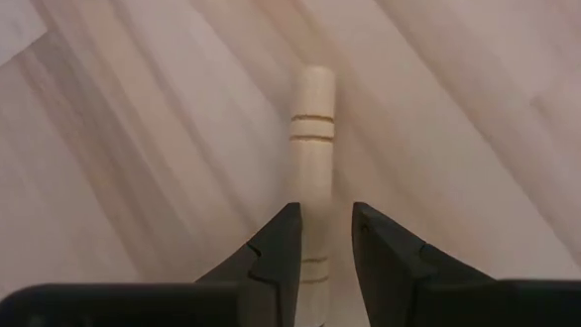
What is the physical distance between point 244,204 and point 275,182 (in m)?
0.015

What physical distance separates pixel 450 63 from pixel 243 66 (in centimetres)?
7.7

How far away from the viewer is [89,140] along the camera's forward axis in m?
0.132

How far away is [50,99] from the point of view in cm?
13.4

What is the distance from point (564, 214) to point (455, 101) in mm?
55

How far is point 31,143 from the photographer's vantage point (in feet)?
0.442

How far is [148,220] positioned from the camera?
129 millimetres

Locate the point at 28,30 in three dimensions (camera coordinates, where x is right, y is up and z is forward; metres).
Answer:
(-0.110, 0.056, 0.135)

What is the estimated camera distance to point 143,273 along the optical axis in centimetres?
13.0

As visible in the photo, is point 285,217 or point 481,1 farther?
point 481,1

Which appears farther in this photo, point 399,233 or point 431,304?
point 399,233

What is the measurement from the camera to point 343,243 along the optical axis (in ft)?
0.391

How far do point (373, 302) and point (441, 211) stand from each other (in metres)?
0.050

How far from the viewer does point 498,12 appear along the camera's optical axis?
0.373ft

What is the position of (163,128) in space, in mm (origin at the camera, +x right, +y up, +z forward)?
(-51, 14, 128)

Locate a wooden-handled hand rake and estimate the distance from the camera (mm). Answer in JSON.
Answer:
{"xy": [312, 139], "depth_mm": 109}

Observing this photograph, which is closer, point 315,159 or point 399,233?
point 399,233

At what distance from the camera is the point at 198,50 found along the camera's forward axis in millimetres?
127
